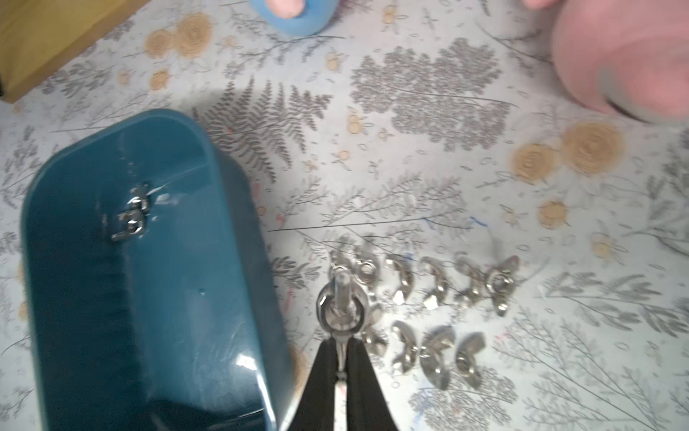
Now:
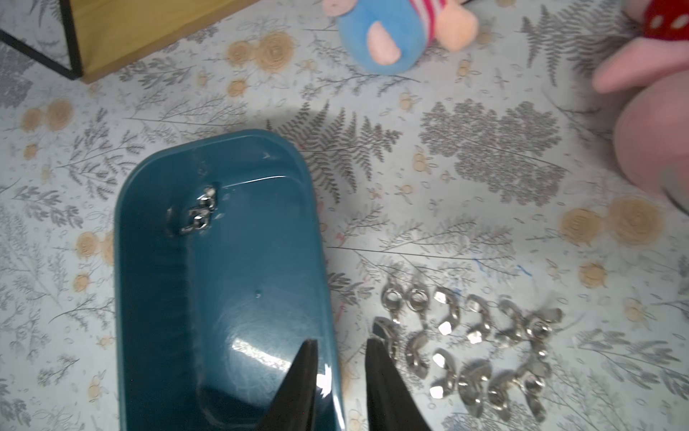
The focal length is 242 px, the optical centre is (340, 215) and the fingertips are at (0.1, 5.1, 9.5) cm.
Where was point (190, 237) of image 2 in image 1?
[127, 244]
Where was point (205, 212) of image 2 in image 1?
[138, 215]
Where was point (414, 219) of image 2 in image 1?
[355, 186]
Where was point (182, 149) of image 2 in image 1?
[83, 144]
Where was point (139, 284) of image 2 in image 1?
[60, 299]
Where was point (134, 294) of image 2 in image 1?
[56, 313]
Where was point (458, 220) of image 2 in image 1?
[402, 179]
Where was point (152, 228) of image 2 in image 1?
[75, 240]
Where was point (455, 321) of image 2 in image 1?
[407, 288]
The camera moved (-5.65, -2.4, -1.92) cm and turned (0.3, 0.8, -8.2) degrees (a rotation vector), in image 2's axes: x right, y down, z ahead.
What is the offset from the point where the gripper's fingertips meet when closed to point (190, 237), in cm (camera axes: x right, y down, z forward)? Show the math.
Match in image 1: (127, 244)
Lens distortion: small
Without the rotation = (127, 244) rotated by (-0.3, -0.8, 8.2) degrees = (119, 214)
Disparity in x = 119 - 190 = -71 px
Pixels from centre = 119 - 340 = -221 px
Depth = (focal length * move right - pixels from centre * move ahead) / disparity = (242 * (-5.65) - (-221) * (-1.92)) / (-71) = (-1367.3 - 424.32) / (-71) = -1791.62 / (-71) = 25.2 cm
Right of the camera = (x - centre x) * depth / focal length = (190 - 340) * 25.2 / 242 = -15.6 cm
Down from the camera = (y - centre y) * depth / focal length = (237 - 215) * 25.2 / 242 = 2.3 cm
Offset = (right, down, depth) - fingertips = (-15.6, 2.3, 25.2) - (0.1, 5.1, 9.5) = (-15.7, -2.8, 15.7) cm
Between the fingers? no
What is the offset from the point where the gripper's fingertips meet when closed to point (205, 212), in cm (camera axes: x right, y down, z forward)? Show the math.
Match in image 1: (138, 215)
Lens distortion: small
Without the rotation = (138, 215) rotated by (-0.3, -0.8, 8.2) degrees = (134, 187)
Disparity in x = 134 - 205 = -71 px
Pixels from centre = 134 - 340 = -206 px
Depth = (focal length * move right - pixels from centre * move ahead) / disparity = (242 * (-5.65) - (-206) * (-1.92)) / (-71) = (-1367.3 - 395.52) / (-71) = -1762.82 / (-71) = 24.8 cm
Right of the camera = (x - centre x) * depth / focal length = (205 - 340) * 24.8 / 242 = -13.8 cm
Down from the camera = (y - centre y) * depth / focal length = (212 - 215) * 24.8 / 242 = -0.3 cm
Offset = (right, down, depth) - fingertips = (-13.8, -0.3, 24.8) - (0.1, 5.1, 9.5) = (-13.9, -5.4, 15.3) cm
Between the fingers? no
